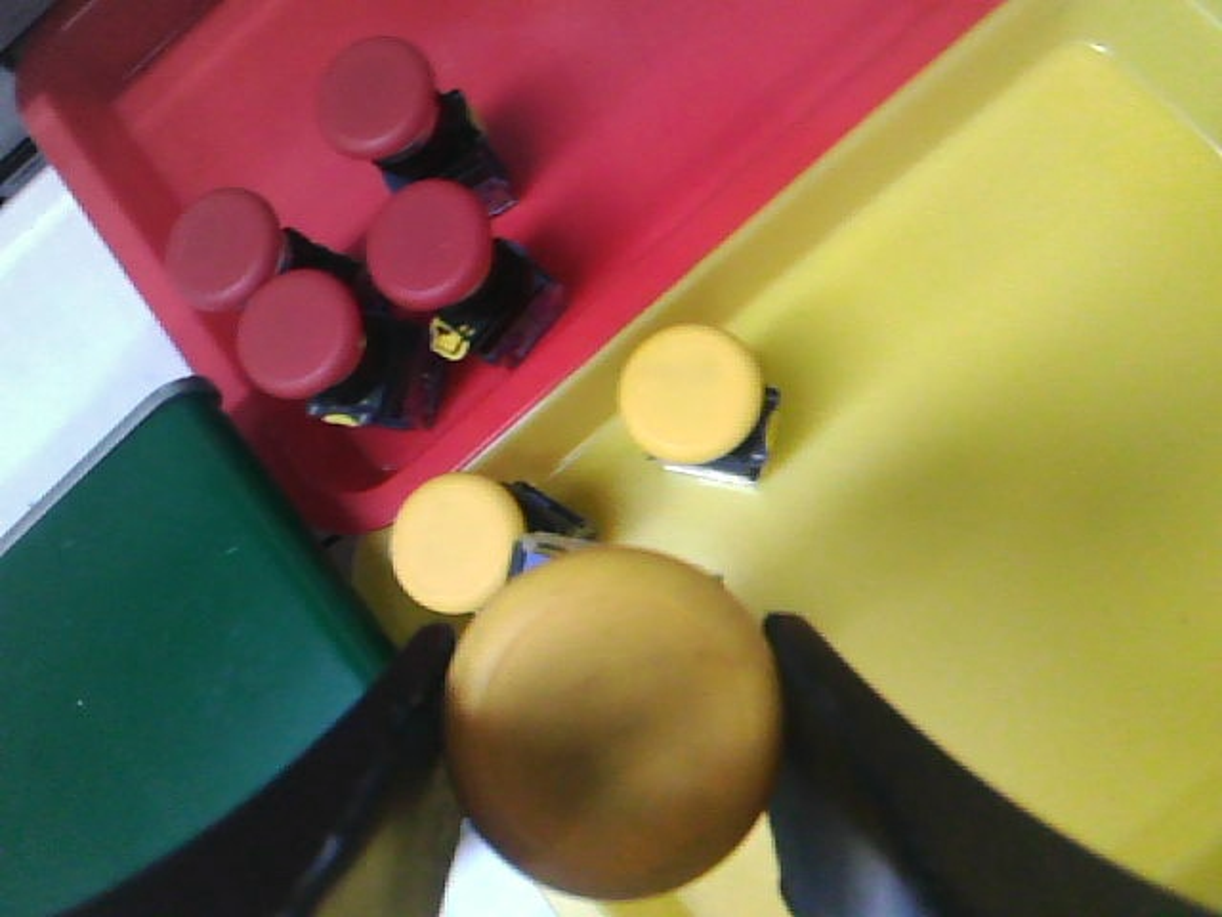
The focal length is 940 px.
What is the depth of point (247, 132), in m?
0.38
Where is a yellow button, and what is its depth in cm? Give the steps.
Position in the image: (690, 383)
Edges: (619, 394), (762, 394)
Size in the image = 762 - 619 = 143 px
Real size ≈ 3.8 cm
Depth = focal length · real size / size in the image = 940 · 3.8 / 143 = 25.0 cm
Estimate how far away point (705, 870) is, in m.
0.10
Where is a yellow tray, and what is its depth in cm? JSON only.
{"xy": [978, 300], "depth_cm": 31.1}
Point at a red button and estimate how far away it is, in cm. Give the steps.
Position in the image: (298, 325)
Edges: (243, 364), (356, 303)
Size in the image = √((356 - 243)² + (364 - 303)²) = 128 px
Real size ≈ 3.8 cm
Depth = focal length · real size / size in the image = 940 · 3.8 / 128 = 27.9 cm
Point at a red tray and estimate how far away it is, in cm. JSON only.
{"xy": [646, 123], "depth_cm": 34.5}
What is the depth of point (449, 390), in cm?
34.2
